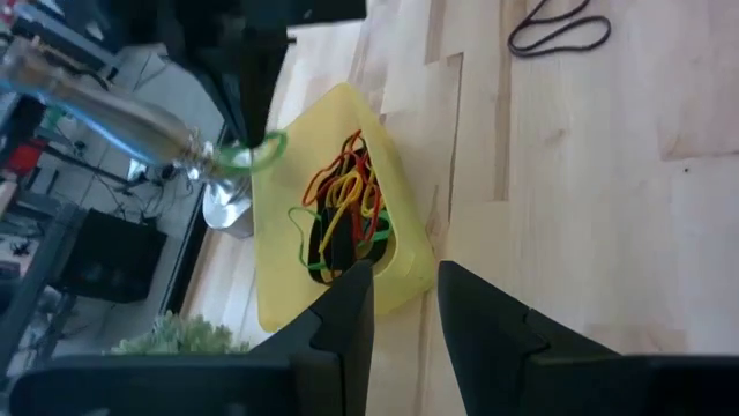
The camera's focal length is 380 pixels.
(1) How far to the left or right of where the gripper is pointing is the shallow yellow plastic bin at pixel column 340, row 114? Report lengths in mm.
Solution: From here, 41 mm to the left.
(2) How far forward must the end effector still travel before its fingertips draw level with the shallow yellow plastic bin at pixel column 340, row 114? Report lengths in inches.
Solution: About 10.1 in along the axis.
